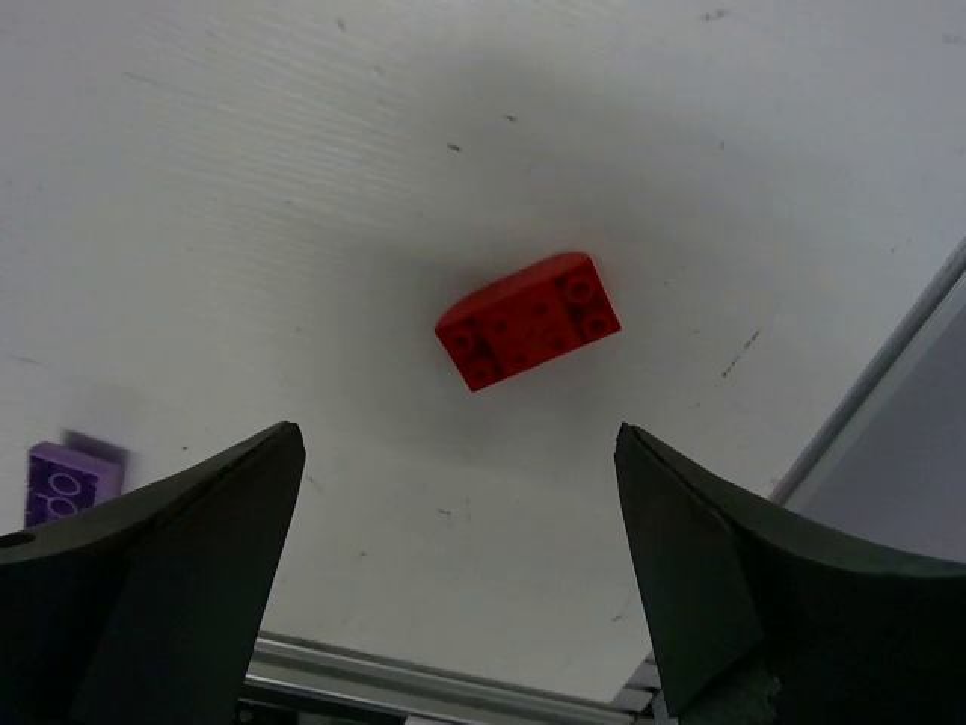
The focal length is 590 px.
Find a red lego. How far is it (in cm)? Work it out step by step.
Position in the image: (530, 320)
Edge pixels: (446, 353), (603, 286)
Span in pixels = √((603 - 446)² + (353 - 286)²) = 171 px
True span ≈ 6.3 cm
Distance = focal length · true span / span in pixels = 590 · 6.3 / 171 = 21.7 cm
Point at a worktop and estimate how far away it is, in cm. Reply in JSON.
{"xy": [302, 182], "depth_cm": 21.6}
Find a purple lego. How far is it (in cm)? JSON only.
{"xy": [61, 481], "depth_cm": 26.6}
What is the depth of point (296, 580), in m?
0.328
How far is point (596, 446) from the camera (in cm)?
27.4
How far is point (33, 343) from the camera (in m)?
0.253
